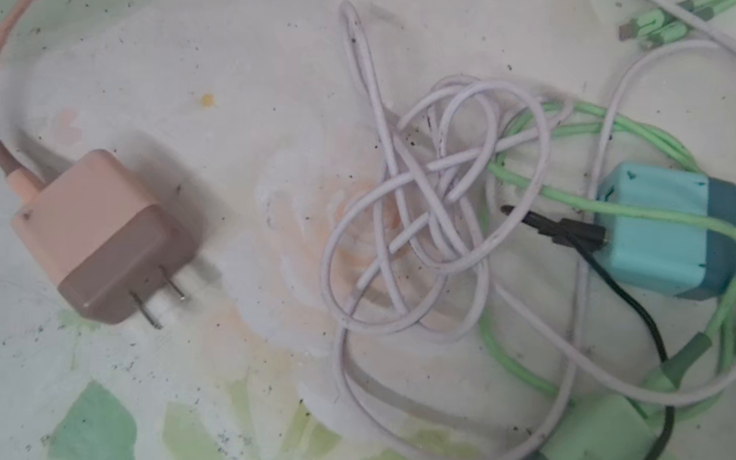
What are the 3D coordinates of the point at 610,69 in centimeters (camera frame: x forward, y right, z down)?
(22.4, 11.2, -6.9)

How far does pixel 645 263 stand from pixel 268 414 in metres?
0.14

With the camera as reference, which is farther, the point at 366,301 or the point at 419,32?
the point at 419,32

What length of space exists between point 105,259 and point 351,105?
0.11 meters

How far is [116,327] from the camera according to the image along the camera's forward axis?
202 mm

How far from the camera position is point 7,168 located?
0.21m

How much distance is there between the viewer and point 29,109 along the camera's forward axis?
228 millimetres

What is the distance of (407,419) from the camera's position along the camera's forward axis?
7.42 inches

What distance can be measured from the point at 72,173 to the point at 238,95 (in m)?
0.07

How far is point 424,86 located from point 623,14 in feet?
0.34

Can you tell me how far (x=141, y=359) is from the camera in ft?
0.65

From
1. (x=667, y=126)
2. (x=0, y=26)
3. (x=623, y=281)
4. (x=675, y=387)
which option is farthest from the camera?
(x=0, y=26)

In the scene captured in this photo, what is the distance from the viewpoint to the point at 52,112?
22.7 cm

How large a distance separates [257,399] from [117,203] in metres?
0.08

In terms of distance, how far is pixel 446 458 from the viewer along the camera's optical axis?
0.18 meters

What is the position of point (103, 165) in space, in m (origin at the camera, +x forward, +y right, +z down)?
(0.193, -0.096, -0.022)

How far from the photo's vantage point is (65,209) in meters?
0.19

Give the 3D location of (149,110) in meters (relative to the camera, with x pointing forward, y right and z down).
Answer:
(0.225, -0.093, -0.048)

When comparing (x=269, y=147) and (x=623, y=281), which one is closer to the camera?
(x=623, y=281)

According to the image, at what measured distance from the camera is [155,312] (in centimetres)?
20.3

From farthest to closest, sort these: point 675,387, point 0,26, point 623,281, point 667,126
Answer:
point 0,26
point 667,126
point 623,281
point 675,387

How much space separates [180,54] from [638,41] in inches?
8.31
